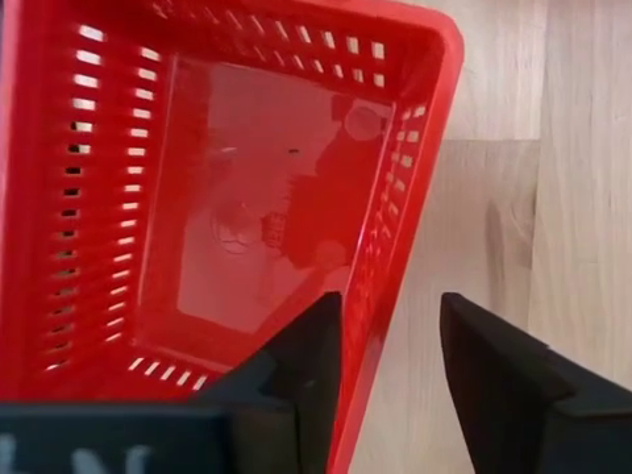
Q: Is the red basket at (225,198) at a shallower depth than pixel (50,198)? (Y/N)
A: N
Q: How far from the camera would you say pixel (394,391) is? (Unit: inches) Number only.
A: 7.1
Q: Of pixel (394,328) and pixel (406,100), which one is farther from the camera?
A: pixel (394,328)
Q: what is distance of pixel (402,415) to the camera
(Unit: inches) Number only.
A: 7.2
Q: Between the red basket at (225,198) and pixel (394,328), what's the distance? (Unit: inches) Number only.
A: 3.4
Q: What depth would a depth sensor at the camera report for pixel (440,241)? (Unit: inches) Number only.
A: 6.5
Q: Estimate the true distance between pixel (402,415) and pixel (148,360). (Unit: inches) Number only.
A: 4.4
